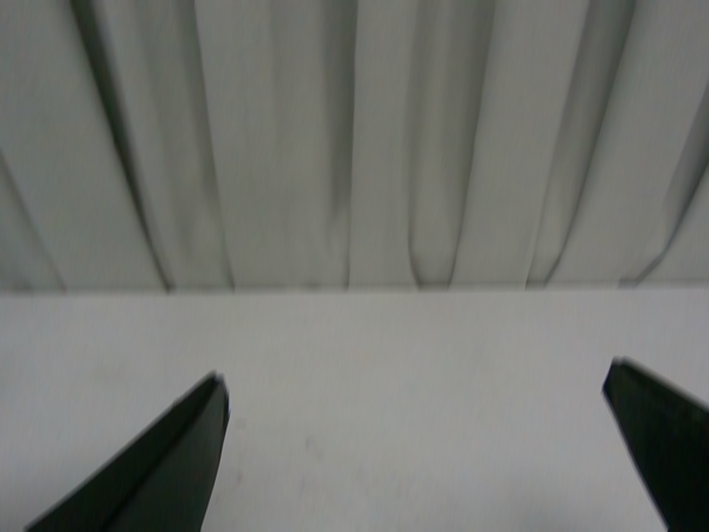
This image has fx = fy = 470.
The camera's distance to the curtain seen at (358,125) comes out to 45.6 centimeters.
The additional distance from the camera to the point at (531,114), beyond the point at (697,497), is 37.3 centimeters.
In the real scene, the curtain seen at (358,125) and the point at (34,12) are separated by 29.5 centimeters, point to point.
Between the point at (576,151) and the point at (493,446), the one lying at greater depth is the point at (576,151).
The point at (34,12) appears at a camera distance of 40.9 centimeters.
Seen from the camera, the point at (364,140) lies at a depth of 46.5 centimeters.
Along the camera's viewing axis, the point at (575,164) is 49.5 centimeters out.
